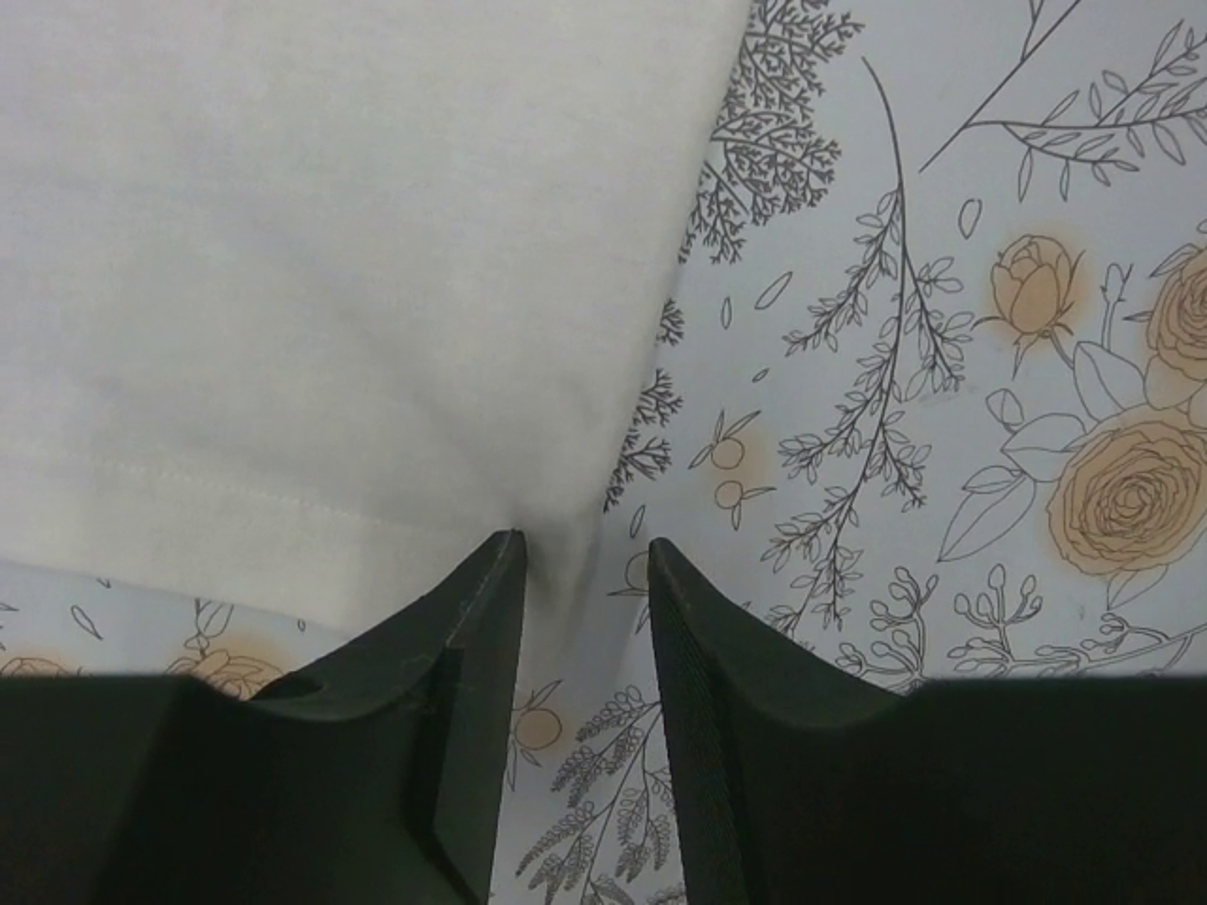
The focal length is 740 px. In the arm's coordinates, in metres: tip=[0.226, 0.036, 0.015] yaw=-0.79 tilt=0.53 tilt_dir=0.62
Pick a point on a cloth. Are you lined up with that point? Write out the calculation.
Cloth: pixel (336, 255)
Where the gripper would land: (580, 538)
Gap right in the picture ≈ -0.043 m
Gap up in the picture ≈ 0.057 m
Picture right, in the arm's axes = (cos(yaw), sin(yaw)) = (cos(-0.79), sin(-0.79)) = (0.704, -0.710)
Picture up, in the arm's axes = (-sin(yaw), cos(yaw)) = (0.710, 0.704)
Move = gap right * picture right + gap up * picture up = -0.043 * (0.704, -0.710) + 0.057 * (0.710, 0.704) = (0.010, 0.071) m
Goal = tip + move = (0.226, 0.036) + (0.010, 0.071) = (0.236, 0.107) m
Length of the move = sqrt(0.010^2 + 0.071^2) = 0.072 m
Lined up (within 0.02 m)? 0.072 >= 0.02, so no
